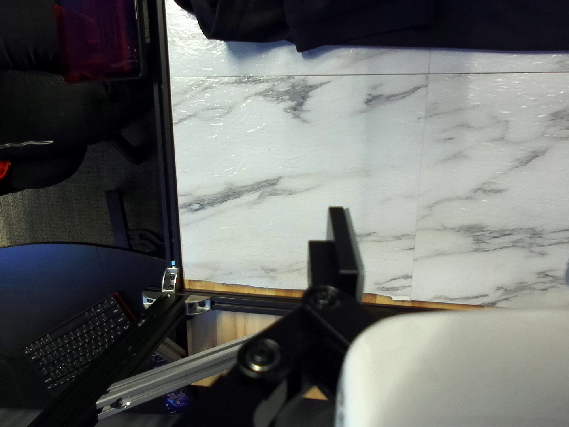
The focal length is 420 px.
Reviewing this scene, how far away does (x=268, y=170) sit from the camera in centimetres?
52.1

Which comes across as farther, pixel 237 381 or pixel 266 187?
pixel 266 187

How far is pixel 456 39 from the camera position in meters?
0.442

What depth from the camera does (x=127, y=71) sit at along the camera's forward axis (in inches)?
20.63

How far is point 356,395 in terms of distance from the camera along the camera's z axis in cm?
6.9

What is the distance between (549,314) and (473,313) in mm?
14

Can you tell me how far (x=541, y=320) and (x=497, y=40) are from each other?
446 millimetres

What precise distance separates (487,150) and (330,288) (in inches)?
17.03

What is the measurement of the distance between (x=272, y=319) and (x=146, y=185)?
1.075m

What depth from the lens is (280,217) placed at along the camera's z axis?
534 mm

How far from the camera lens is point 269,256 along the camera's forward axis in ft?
1.804

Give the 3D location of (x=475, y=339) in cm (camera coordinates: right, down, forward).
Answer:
(3.4, 2.2, 7.4)

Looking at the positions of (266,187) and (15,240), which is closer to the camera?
(266,187)

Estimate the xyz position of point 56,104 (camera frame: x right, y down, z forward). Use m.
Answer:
(-0.489, -0.234, 0.899)

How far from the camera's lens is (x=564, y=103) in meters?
0.445

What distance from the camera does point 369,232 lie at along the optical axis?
51.8cm

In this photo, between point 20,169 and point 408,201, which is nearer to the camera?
point 408,201
